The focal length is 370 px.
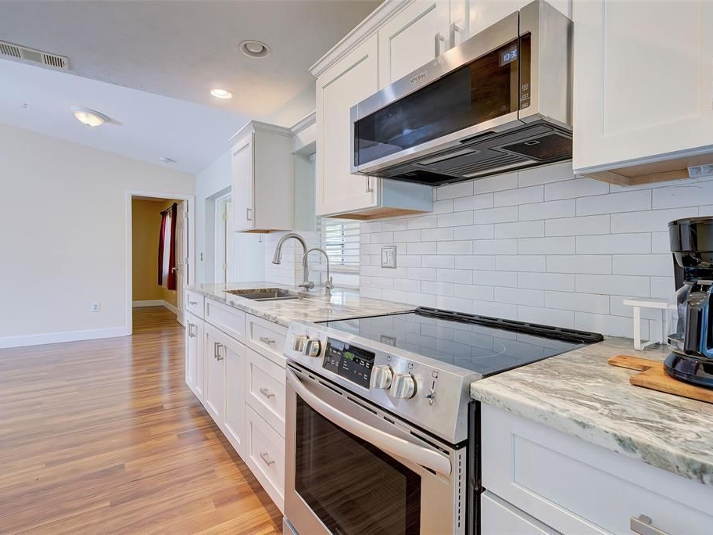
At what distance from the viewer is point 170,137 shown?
437cm

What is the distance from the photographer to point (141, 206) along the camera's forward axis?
7.92 m

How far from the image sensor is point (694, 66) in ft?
2.44

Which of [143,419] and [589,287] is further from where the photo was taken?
[143,419]

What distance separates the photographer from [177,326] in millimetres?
5980

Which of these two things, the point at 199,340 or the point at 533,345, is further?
the point at 199,340

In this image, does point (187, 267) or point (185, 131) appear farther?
point (187, 267)

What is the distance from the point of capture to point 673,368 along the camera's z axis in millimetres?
729

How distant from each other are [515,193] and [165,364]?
3931 millimetres

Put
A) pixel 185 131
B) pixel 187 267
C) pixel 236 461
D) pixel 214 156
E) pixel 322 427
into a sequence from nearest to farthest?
pixel 322 427 → pixel 236 461 → pixel 185 131 → pixel 214 156 → pixel 187 267

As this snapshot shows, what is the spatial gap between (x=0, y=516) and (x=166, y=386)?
1617 mm

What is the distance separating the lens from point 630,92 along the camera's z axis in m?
0.84

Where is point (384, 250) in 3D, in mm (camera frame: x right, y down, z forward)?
(152, -92, 2038)

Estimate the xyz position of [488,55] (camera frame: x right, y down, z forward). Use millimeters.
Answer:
(364, -585, 1029)

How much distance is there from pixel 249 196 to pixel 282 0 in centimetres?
135

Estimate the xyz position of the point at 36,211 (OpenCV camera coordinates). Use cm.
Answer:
(-409, -71, 479)

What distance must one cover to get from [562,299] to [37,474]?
2722 millimetres

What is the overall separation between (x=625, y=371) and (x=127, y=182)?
614 cm

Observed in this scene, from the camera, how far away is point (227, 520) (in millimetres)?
1648

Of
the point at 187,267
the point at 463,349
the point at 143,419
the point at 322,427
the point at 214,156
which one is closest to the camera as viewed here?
the point at 463,349

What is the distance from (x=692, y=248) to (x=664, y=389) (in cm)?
28

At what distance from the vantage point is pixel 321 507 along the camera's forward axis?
48.4 inches

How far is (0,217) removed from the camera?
4587mm
